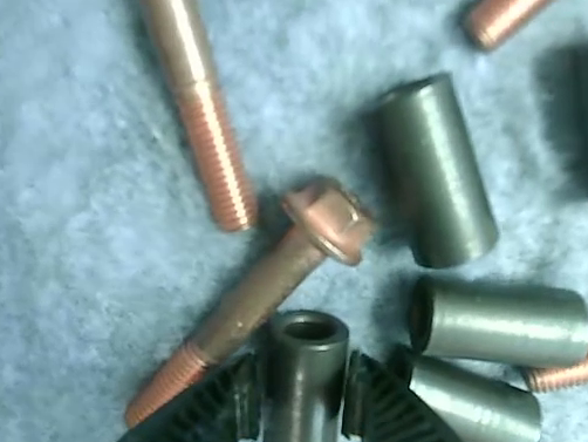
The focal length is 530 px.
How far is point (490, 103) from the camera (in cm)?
10.8
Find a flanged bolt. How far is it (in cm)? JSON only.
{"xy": [285, 273], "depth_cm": 10.7}
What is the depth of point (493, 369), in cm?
13.0
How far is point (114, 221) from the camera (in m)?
0.113
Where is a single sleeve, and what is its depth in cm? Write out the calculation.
Pixel: (307, 430)
Opposite edges: (265, 392), (344, 395)
Span in pixels = √((344 - 265)² + (395 - 392)²) = 79 px
Real span ≈ 1.7 cm
Depth = focal length × real span / span in pixels = 530 × 1.7 / 79 = 11.4 cm
